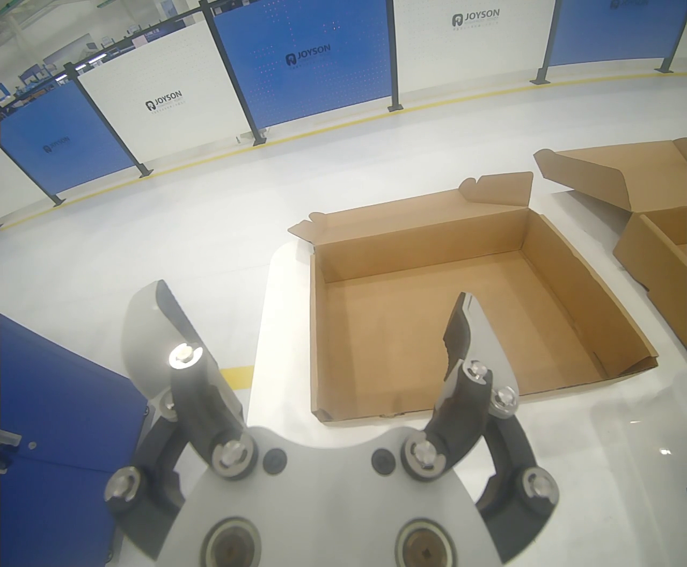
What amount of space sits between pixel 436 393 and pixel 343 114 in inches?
127.21

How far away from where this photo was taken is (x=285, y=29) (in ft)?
7.036

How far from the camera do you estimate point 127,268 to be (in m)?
1.848

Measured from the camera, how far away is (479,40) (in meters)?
2.233

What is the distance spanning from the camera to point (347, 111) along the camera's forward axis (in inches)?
109.91

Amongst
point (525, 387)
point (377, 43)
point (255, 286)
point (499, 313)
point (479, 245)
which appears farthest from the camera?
point (377, 43)

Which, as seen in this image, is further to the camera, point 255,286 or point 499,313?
point 255,286

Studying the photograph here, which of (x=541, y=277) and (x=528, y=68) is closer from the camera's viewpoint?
(x=541, y=277)

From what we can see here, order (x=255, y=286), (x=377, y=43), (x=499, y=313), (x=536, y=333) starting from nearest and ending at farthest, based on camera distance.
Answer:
(x=536, y=333) < (x=499, y=313) < (x=255, y=286) < (x=377, y=43)

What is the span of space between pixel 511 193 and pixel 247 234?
5.555 feet

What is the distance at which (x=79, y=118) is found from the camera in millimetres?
2571

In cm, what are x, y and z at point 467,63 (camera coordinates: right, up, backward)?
(133.5, 218.9, -240.7)

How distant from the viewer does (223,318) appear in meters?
1.375

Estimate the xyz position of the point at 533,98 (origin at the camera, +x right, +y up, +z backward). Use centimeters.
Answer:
(190.8, 176.6, -228.0)

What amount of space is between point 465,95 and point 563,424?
3405 mm

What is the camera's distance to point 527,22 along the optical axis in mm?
2079

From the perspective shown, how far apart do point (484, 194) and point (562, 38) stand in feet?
11.036

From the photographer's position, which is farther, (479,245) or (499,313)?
(479,245)

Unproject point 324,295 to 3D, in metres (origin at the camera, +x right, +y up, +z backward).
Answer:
(-0.012, -0.016, -0.386)

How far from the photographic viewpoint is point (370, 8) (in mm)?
2047

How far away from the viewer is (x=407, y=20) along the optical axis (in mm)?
2121

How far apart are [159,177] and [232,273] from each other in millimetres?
2259

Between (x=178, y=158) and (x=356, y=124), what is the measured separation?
2213 mm
